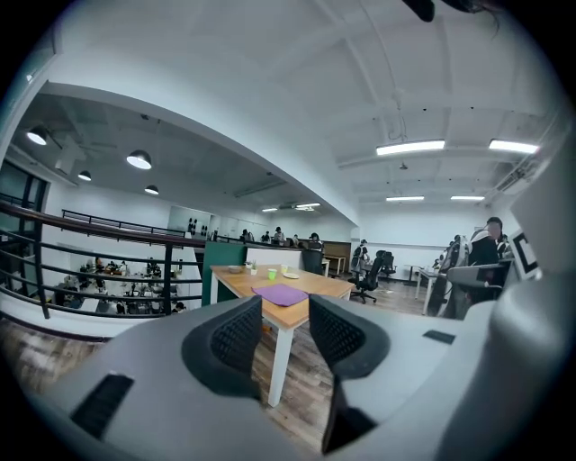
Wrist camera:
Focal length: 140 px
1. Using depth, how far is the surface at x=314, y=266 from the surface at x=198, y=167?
15.8 ft
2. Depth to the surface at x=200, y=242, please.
3.8 ft
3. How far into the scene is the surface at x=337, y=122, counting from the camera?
7.4 ft
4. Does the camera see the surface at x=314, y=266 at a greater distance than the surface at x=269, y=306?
yep
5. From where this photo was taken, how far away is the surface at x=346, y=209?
13.4 ft
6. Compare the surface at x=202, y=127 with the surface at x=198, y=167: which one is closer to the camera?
the surface at x=202, y=127
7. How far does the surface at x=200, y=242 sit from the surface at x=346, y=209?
13.4 ft
